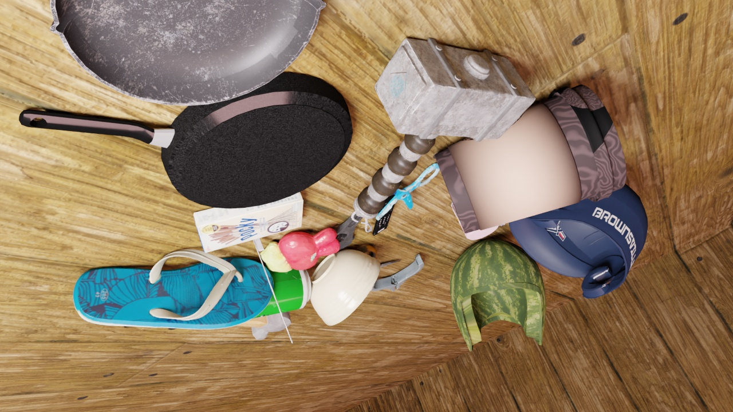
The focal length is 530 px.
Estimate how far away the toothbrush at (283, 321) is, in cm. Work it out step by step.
Edge pixels: (258, 238), (271, 331)
Real span across the view ≈ 14.1 cm
Span in pixels = √((271 − 258)² + (331 − 238)²) = 94 px
Depth = focal length × real span / span in pixels = 530 × 14.1 / 94 = 79.5 cm
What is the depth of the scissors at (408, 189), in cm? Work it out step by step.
Edge pixels: (376, 219), (437, 164)
Real span across the view ≈ 13.1 cm
Span in pixels = √((437 − 376)² + (219 − 164)²) = 82 px
Depth = focal length × real span / span in pixels = 530 × 13.1 / 82 = 84.7 cm
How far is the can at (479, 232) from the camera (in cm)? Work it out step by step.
Edge pixels: (450, 205), (497, 227)
Real span across the view ≈ 9.9 cm
Span in pixels = √((497 − 450)² + (227 − 205)²) = 52 px
Depth = focal length × real span / span in pixels = 530 × 9.9 / 52 = 100.9 cm
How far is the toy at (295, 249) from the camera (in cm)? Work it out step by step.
Edge pixels: (261, 254), (339, 246)
Real span across the view ≈ 13.2 cm
Span in pixels = √((339 − 261)² + (254 − 246)²) = 78 px
Depth = focal length × real span / span in pixels = 530 × 13.2 / 78 = 89.7 cm
